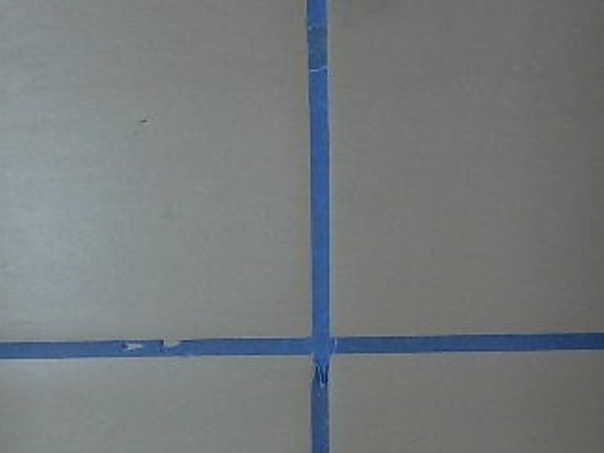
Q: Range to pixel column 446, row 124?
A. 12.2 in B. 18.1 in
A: B
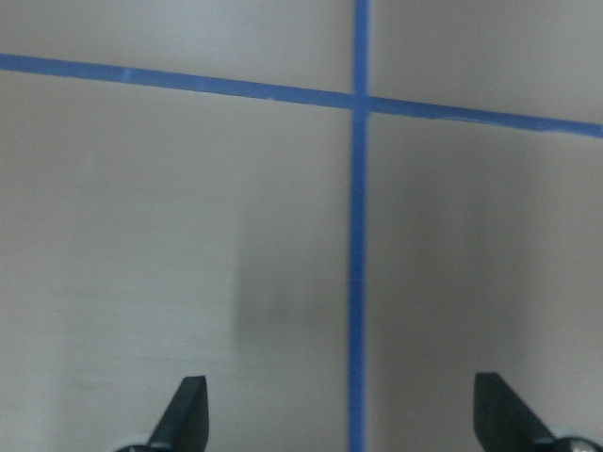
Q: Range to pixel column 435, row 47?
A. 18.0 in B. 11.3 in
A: B
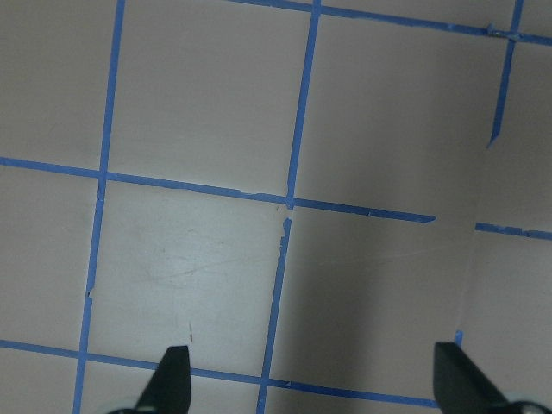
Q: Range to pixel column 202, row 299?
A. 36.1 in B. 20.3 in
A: B
